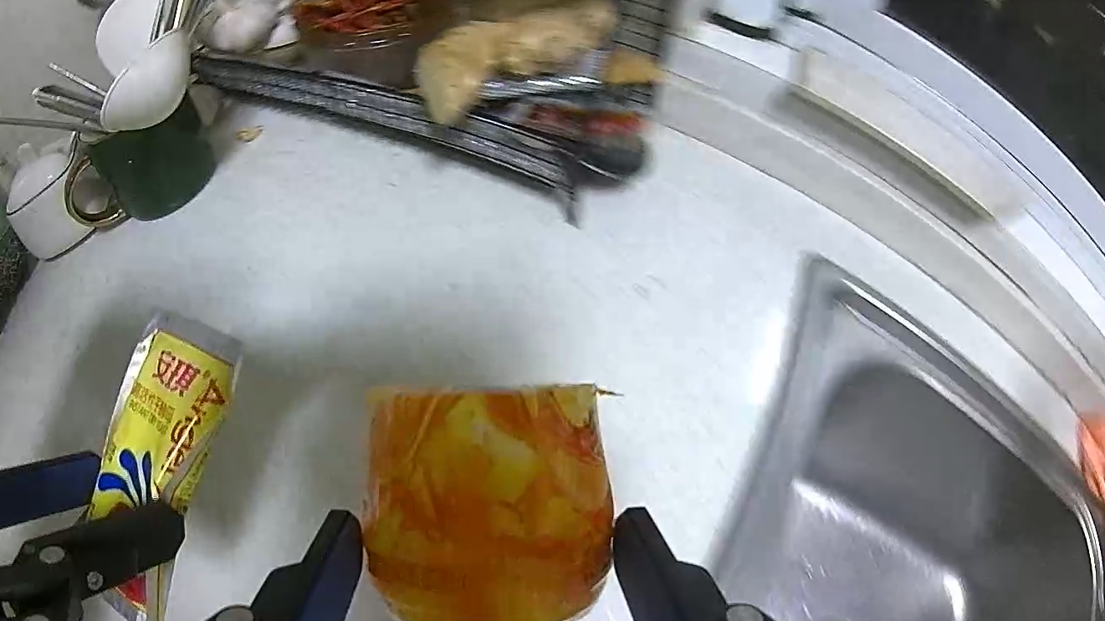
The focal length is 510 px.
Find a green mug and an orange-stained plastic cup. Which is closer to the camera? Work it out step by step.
Green mug: at (151, 167), depth ≈ 25.3 cm
Orange-stained plastic cup: at (486, 510), depth ≈ 8.4 cm
Compare the depths: 8.4 < 25.3
Closer: orange-stained plastic cup
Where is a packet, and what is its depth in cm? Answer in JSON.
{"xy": [172, 435], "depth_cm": 11.7}
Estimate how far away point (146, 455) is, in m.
0.117
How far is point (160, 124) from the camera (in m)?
0.234
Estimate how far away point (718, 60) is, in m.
0.259
